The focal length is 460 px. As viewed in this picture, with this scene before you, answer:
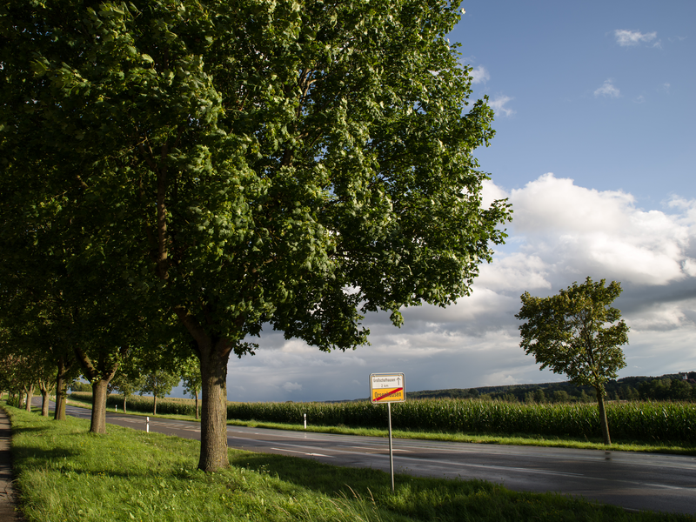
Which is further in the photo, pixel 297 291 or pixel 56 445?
pixel 56 445

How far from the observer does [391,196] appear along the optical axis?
11.2 metres

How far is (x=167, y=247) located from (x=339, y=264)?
155 inches

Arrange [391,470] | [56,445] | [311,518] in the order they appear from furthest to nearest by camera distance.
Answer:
1. [56,445]
2. [391,470]
3. [311,518]

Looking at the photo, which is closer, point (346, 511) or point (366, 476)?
point (346, 511)

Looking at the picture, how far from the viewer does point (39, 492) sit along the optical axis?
8.57 metres

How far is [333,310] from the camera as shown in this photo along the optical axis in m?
12.2

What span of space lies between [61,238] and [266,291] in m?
4.58

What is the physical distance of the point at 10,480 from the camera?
436 inches

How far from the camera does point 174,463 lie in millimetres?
12359

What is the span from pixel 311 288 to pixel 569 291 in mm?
17751

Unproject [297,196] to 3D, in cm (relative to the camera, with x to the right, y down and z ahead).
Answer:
(-96, -124, 875)

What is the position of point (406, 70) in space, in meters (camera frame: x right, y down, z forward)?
(1.46, -4.72, 11.38)

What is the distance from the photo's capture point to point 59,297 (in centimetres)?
1864

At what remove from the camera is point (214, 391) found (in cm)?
1112

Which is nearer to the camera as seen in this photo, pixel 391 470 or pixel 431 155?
pixel 391 470

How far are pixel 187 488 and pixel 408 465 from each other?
7.39 meters

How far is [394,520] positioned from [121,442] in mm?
15318

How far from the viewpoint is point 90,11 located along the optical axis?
22.8 feet

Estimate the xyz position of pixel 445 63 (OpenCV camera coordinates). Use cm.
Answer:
(275, -556, 1287)

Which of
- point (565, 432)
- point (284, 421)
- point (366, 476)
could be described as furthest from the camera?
point (284, 421)

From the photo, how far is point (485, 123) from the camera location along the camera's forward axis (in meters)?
11.8

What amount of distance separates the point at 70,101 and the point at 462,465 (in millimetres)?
13350
